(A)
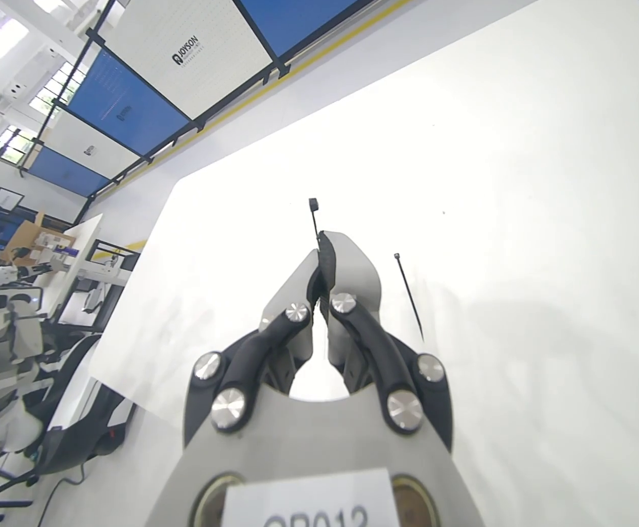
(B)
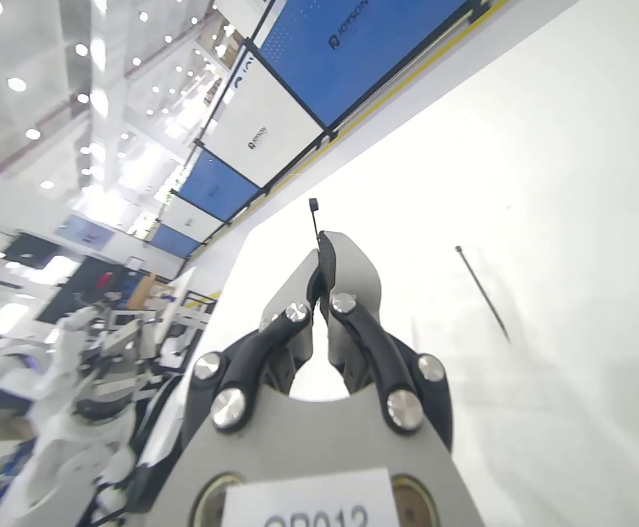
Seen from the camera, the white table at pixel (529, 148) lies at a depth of 8.9 inches.
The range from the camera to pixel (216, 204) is 134.5 inches.
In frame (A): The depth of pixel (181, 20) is 67.7 inches.
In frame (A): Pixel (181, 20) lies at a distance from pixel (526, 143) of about 105.3 inches.
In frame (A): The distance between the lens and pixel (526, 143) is 8.3 inches.
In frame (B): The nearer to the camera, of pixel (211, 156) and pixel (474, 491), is pixel (474, 491).
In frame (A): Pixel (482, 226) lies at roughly 8.4 inches from the camera.
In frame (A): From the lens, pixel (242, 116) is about 86.0 inches away.
